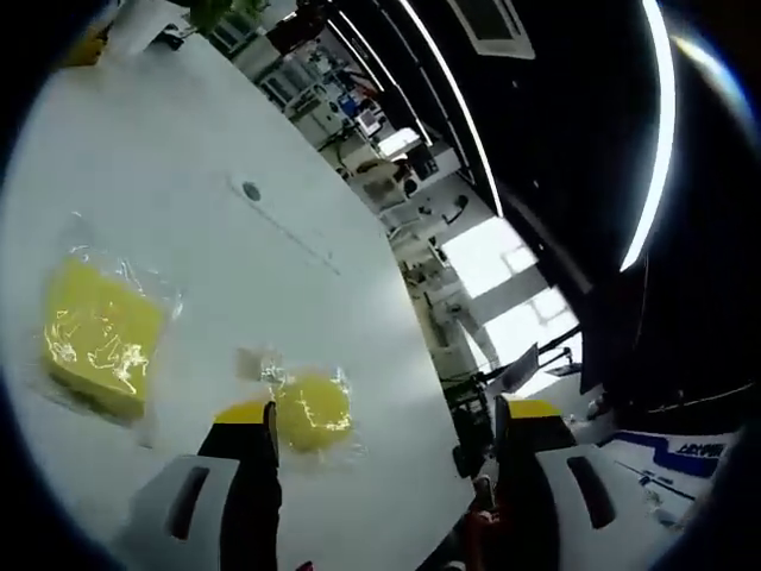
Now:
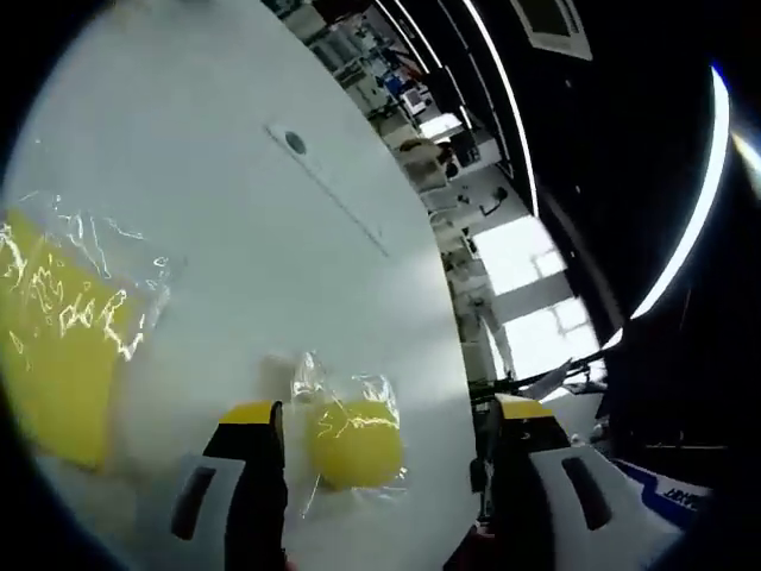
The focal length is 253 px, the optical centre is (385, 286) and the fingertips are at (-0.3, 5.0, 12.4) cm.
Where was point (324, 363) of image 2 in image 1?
[283, 351]
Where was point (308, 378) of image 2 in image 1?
[273, 364]
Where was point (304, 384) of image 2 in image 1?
[271, 369]
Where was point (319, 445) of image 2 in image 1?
[286, 414]
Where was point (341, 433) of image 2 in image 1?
[303, 407]
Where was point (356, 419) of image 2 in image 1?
[312, 393]
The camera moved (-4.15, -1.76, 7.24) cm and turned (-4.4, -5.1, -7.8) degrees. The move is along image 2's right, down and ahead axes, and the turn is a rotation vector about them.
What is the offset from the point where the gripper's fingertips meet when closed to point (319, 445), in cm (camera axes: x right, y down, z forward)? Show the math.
In image 1: (286, 414)
Lens distortion: too large to triangulate
Depth by eye ≈ 14.8 cm
Right of the camera ≈ -4.7 cm
Down from the camera ≈ 11.3 cm
From the fingertips = (right, down, depth) - fingertips = (-4.7, 11.3, 14.8) - (-0.3, 5.0, 12.4) = (-4.4, 6.3, 2.4) cm
Would closing now pinch that exact spot? no
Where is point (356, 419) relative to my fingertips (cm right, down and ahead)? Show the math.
In image 1: (312, 393)
Lens distortion: small
With the camera's turn undone = (312, 393) rotated by (4.4, 5.1, 7.8) degrees = (326, 360)
Disparity in y = 360 - 419 = -59 px
Pixels from centre = 360 - 286 = 74 px
Depth = (focal length * move down - pixels from centre * move ahead) / disparity = (253 * (-1.76) - 74 * 7.24) / (-59) = (-445.28 - 535.76) / (-59) = -981.04 / (-59) = 16.6 cm
Right of the camera ≈ -2.2 cm
Down from the camera ≈ 9.8 cm
From the fingertips = (right, down, depth) - fingertips = (-2.2, 9.8, 16.6) - (-0.3, 5.0, 12.4) = (-1.9, 4.8, 4.2) cm
Would closing now pinch that exact spot? no
